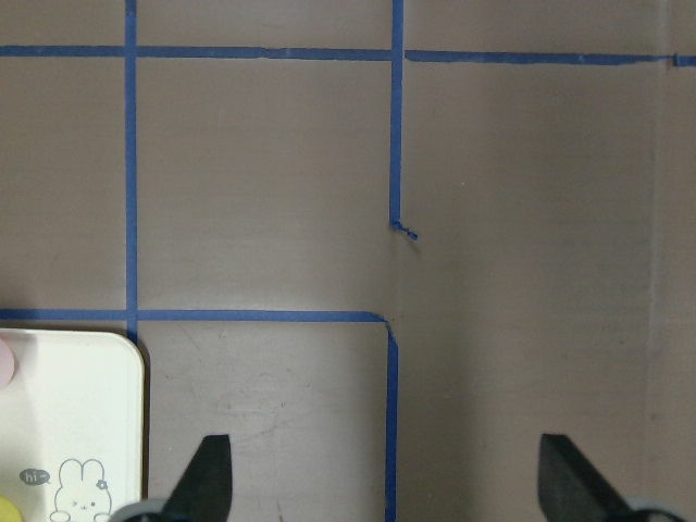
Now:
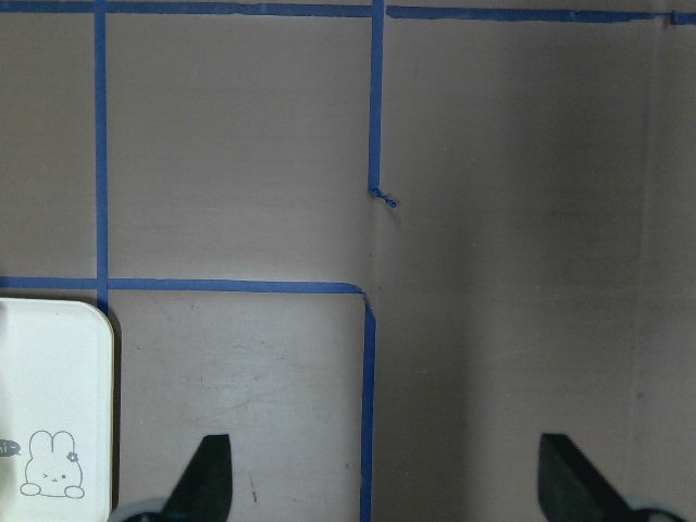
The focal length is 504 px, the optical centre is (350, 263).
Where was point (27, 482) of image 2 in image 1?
[57, 510]
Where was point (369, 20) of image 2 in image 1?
[388, 63]
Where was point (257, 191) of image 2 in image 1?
[283, 225]
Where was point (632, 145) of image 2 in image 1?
[639, 178]
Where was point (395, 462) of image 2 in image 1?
[417, 486]
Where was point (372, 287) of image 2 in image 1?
[394, 315]
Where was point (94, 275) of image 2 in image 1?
[123, 307]
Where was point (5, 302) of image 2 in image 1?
[37, 334]
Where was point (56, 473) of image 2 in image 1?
[85, 501]
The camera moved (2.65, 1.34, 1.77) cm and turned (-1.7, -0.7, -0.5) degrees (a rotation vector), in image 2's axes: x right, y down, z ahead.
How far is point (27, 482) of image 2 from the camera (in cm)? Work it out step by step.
In image 1: (57, 510)
Lens distortion: small
Corrected for the turn = (57, 510) rotated by (1.7, 0.7, 0.5) degrees = (67, 488)
Parallax in x = 67 - 27 = 40 px
Pixels from centre = 67 - 350 = -283 px
Depth = (focal length · move right - pixels from centre · move ahead) / parallax = (504 · 2.65 - (-283) · 1.77) / 40 = (1335.6 - (-500.91)) / 40 = 1836.51 / 40 = 45.9 cm
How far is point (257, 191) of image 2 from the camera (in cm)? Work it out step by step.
In image 1: (283, 225)
Lens distortion: small
Corrected for the turn = (283, 225) rotated by (1.7, 0.7, 0.5) degrees = (289, 209)
Parallax in x = 289 - 257 = 32 px
Pixels from centre = 289 - 350 = -61 px
Depth = (focal length · move right - pixels from centre · move ahead) / parallax = (504 · 2.65 - (-61) · 1.77) / 32 = (1335.6 - (-107.97)) / 32 = 1443.57 / 32 = 45.1 cm
